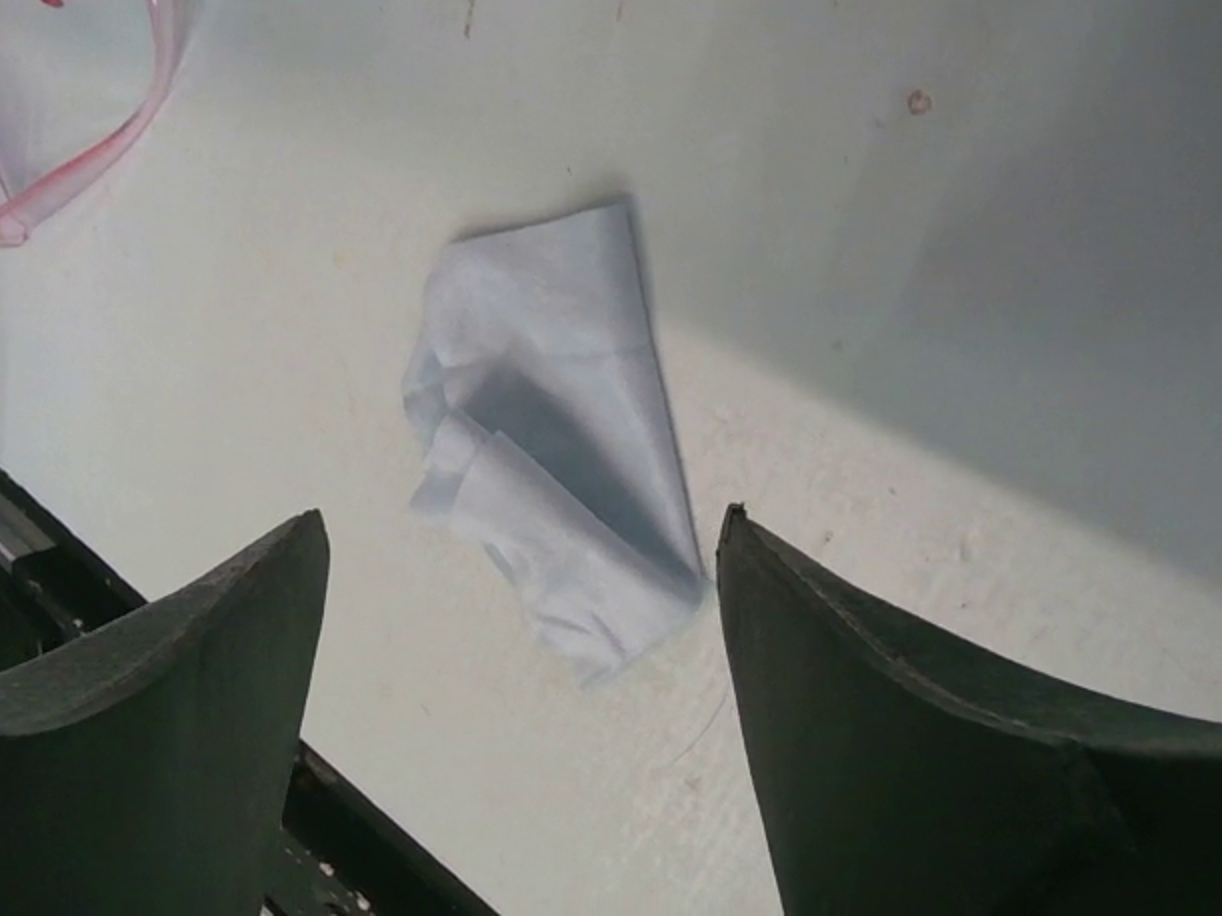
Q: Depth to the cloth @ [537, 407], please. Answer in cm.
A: I'd say 21.7 cm.
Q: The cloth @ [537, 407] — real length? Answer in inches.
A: It's 4.6 in long.
